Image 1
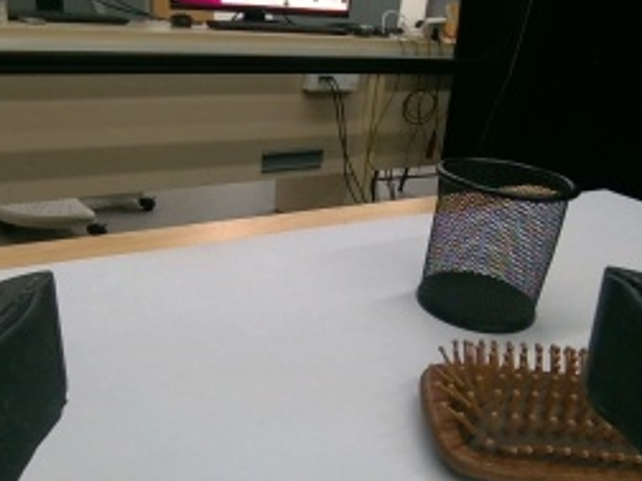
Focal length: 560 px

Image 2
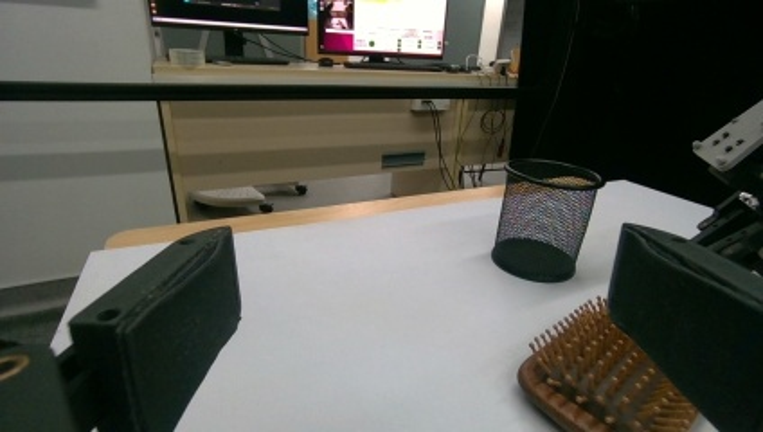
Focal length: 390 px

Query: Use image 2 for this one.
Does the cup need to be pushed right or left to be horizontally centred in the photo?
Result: left
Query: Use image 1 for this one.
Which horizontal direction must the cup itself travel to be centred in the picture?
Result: left
